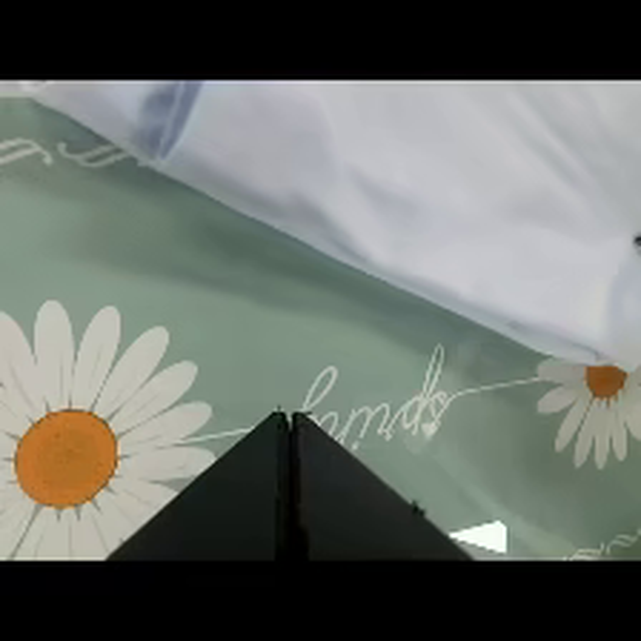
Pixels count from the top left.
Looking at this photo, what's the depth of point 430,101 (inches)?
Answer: Point 430,101 sits about 12.5 in away.
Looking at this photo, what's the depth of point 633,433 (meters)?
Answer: Around 0.427 m.
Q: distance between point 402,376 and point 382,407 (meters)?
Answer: It comes to 0.018 m.
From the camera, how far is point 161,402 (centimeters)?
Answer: Roughly 27.6 cm.
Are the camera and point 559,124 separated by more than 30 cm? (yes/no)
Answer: yes
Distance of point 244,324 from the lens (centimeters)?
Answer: 29.1 cm or so.
